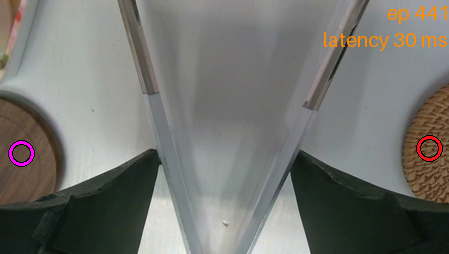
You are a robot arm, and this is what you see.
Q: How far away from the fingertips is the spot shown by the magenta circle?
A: Roughly 5 in.
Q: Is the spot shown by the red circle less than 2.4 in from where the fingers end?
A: no
